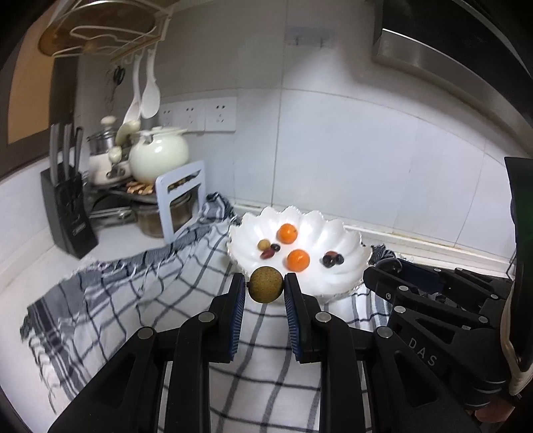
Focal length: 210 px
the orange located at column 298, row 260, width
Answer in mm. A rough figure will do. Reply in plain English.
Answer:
44 millimeters, roughly.
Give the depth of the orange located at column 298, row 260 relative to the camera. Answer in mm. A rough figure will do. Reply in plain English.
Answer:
I'd estimate 371 millimeters.
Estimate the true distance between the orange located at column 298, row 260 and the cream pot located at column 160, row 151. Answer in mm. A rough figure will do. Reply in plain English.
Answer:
Around 372 millimeters, point to point.
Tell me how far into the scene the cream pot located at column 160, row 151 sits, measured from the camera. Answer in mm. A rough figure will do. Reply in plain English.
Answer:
386 millimeters.
